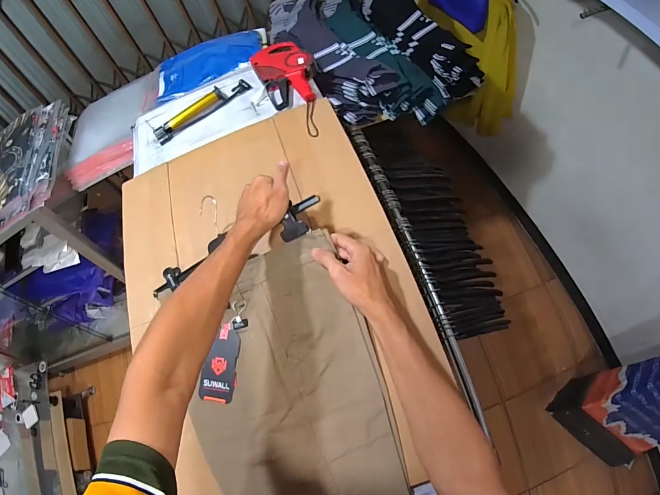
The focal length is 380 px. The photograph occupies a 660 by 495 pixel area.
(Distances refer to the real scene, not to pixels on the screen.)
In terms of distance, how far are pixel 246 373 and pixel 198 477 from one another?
0.616ft

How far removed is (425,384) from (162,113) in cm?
83.8

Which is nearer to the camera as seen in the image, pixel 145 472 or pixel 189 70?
pixel 145 472

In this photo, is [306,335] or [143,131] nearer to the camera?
[306,335]

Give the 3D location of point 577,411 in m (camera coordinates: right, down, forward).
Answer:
(0.978, 0.608, 1.164)

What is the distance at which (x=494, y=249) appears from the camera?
159.1 centimetres

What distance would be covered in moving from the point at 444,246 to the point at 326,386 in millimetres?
519

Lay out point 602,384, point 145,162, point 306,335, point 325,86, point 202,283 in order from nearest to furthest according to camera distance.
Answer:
1. point 202,283
2. point 306,335
3. point 145,162
4. point 325,86
5. point 602,384

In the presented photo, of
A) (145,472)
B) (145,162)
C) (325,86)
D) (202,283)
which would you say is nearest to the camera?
(145,472)

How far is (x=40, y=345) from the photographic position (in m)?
1.495

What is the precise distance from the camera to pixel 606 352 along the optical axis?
126.0cm

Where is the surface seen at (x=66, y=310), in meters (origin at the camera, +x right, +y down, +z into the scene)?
(-1.066, 0.236, 1.274)

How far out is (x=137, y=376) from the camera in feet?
0.973

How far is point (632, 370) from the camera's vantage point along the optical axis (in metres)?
0.923

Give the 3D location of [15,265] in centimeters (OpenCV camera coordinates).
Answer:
(-106.5, 3.4, 98.1)

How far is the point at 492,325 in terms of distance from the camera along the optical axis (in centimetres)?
82.6

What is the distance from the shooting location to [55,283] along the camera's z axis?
1160mm

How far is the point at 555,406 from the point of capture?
4.085 ft

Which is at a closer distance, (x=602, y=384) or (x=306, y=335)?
(x=306, y=335)

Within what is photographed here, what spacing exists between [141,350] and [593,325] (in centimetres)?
169.3

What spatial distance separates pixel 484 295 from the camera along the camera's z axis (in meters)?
0.863

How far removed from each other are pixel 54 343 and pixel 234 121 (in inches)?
61.36

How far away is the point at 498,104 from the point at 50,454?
93.72 inches
